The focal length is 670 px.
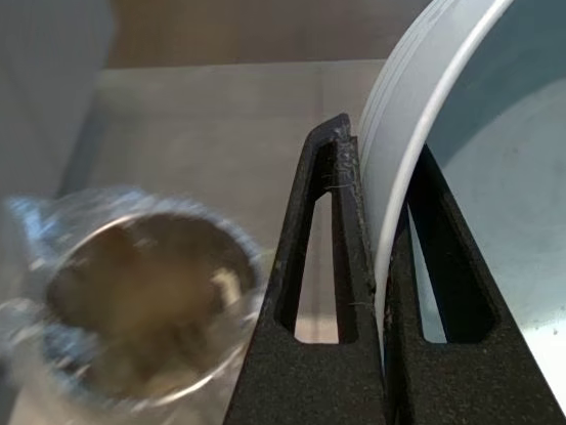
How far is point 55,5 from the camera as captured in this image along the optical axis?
89.2 cm

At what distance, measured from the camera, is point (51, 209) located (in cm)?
63.9

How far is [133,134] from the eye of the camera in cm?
108.9

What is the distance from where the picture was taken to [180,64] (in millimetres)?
1200

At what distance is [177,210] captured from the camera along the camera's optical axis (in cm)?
62.1

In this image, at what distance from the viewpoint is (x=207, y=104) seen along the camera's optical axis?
3.701 ft

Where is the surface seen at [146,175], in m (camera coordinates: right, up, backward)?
(-0.209, 0.058, -1.034)

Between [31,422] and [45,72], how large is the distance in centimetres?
43.9

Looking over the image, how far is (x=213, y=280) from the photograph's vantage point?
2.133 feet

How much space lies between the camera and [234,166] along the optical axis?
1.039 meters

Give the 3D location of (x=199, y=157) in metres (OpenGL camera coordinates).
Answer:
(-0.131, 0.088, -1.055)

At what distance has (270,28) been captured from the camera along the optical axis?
4.101 feet

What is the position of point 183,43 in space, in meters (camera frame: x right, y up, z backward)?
(-0.184, 0.316, -1.235)

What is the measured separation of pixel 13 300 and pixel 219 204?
452 mm
